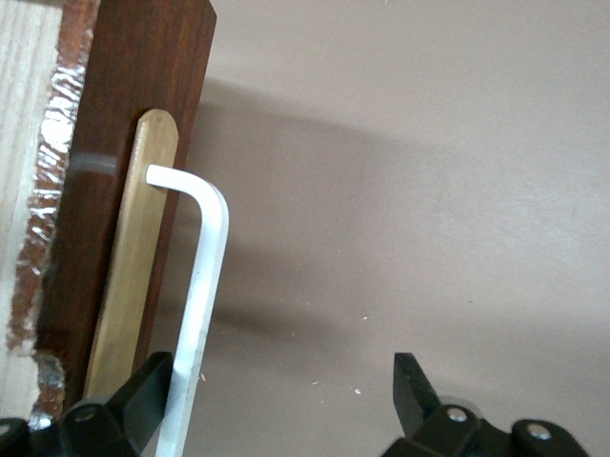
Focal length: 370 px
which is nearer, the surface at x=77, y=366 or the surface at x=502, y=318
the surface at x=77, y=366
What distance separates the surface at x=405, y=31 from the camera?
271mm
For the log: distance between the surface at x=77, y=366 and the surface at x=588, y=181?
316mm
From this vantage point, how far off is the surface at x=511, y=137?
263mm
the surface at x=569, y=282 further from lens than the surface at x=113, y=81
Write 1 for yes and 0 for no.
1
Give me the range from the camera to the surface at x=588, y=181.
257mm
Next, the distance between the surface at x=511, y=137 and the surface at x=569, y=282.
110mm
